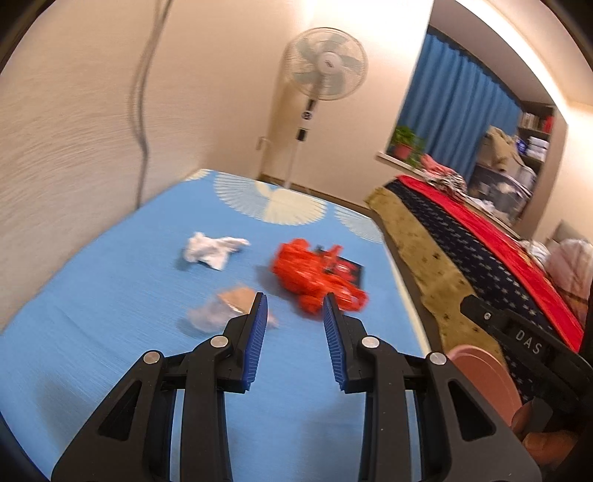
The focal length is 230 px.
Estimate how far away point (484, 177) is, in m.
1.758
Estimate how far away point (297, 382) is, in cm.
18.0
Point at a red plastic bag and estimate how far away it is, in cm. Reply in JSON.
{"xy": [315, 278], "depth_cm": 26.1}
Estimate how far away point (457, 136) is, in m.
1.800
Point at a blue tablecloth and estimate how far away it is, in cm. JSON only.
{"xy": [111, 297], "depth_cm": 17.6}
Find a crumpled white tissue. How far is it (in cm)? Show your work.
Position in the image: (213, 250)
Opposite edges: (213, 269), (218, 238)
Apparent size = sqrt((218 - 213)**2 + (269 - 238)**2) = 31 px
True size ~ 4.0 cm
Distance from the camera = focal length * true size / apparent size = 230 * 4.0 / 31 = 29.7 cm
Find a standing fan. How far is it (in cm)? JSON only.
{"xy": [322, 63], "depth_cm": 88.6}
